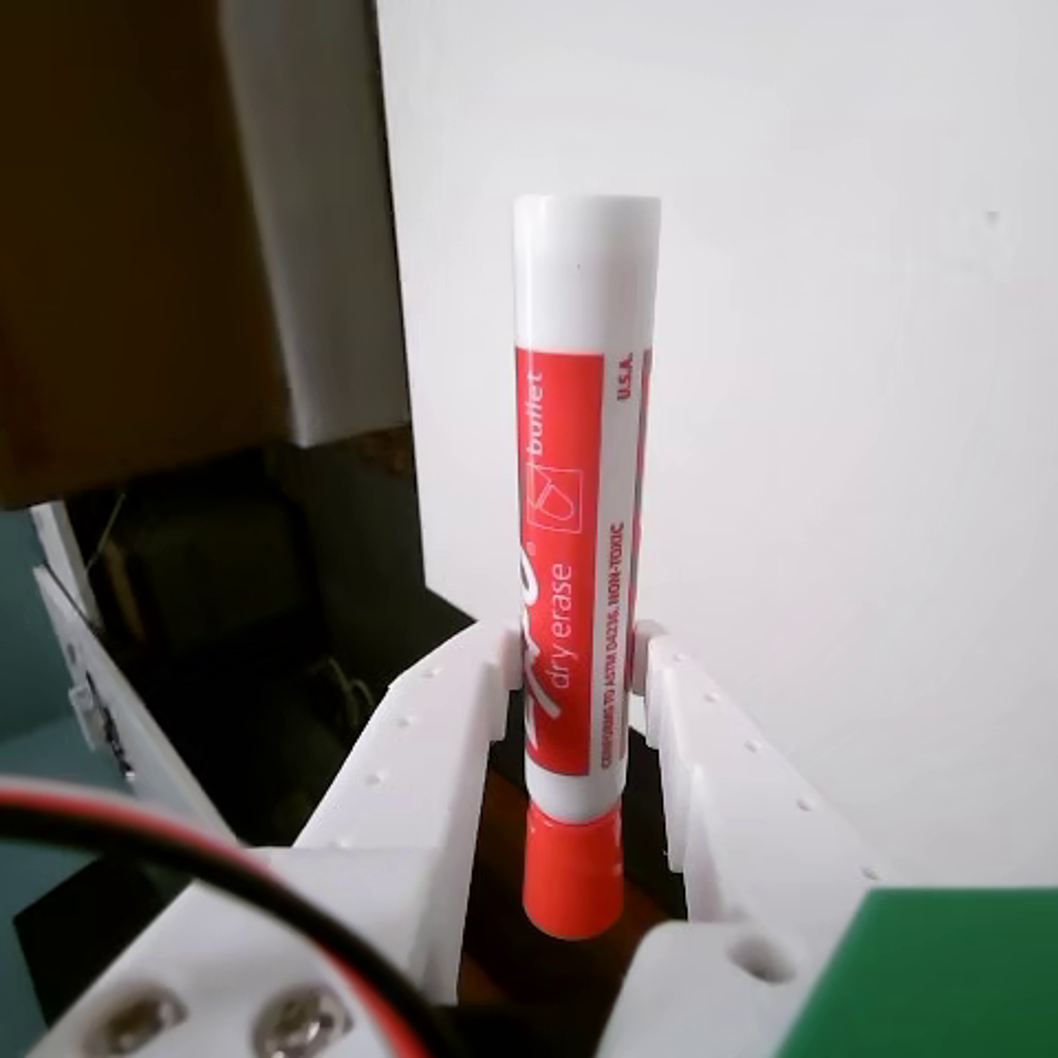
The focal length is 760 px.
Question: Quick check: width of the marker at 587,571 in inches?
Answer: 0.8 inches

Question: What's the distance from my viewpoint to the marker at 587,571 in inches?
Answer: 5.2 inches

